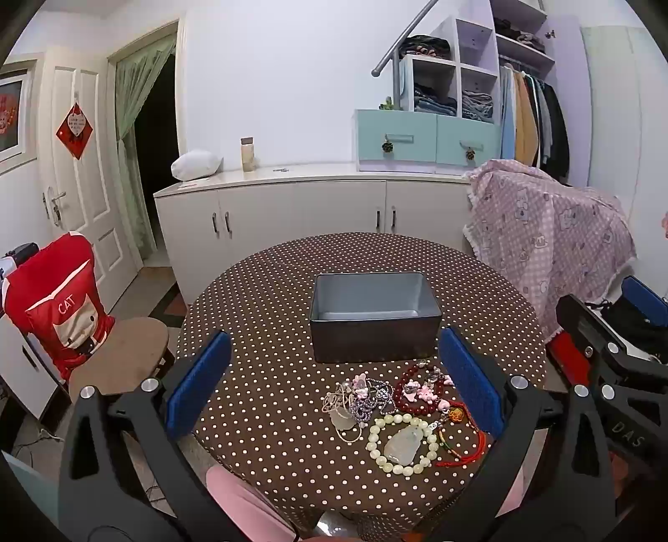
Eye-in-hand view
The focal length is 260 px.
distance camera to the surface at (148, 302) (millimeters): 1476
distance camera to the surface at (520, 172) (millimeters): 923
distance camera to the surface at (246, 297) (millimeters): 405
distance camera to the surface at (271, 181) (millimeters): 1054
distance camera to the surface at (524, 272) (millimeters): 729
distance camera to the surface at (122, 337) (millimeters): 631
